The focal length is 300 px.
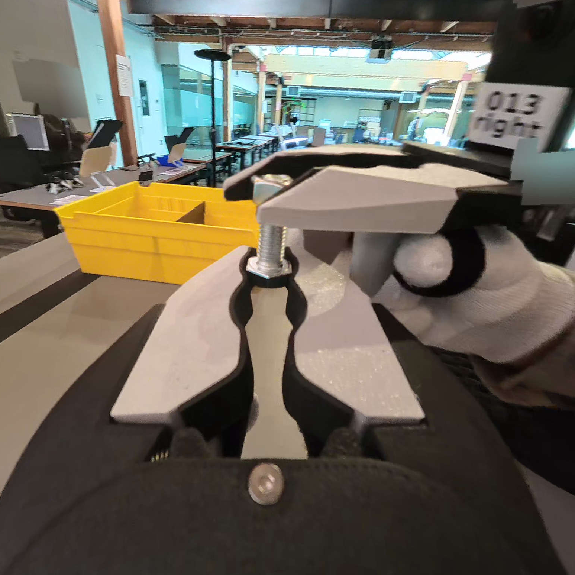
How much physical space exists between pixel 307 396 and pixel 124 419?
0.129ft

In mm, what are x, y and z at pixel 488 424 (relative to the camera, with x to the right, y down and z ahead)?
(41, 28, 66)

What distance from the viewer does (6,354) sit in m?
0.291

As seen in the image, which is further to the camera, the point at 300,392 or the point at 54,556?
the point at 300,392

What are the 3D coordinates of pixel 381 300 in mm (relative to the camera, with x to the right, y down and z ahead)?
(47, 6, 157)

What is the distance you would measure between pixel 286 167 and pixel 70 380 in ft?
0.968

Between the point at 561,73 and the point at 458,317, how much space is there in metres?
0.117

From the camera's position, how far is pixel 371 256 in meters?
0.118

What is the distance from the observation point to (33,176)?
2.453 m

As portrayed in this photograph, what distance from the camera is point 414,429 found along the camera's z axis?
0.064 meters

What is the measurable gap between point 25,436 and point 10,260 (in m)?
0.372

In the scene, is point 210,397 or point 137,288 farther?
point 137,288

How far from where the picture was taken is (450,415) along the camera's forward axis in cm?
6.7

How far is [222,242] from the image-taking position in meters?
0.386

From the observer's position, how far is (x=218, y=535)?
4.4cm

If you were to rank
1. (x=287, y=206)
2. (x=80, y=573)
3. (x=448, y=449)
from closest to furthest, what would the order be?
1. (x=80, y=573)
2. (x=448, y=449)
3. (x=287, y=206)

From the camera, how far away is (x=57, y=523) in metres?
0.044

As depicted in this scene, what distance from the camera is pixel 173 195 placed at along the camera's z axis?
22.20 inches

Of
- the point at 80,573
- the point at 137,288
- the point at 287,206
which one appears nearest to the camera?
the point at 80,573

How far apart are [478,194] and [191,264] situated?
0.371 metres

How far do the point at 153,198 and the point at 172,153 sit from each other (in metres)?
3.358

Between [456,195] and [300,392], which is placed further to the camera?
[456,195]

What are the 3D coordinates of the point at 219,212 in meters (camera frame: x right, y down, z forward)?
(-0.136, -0.149, 0.571)
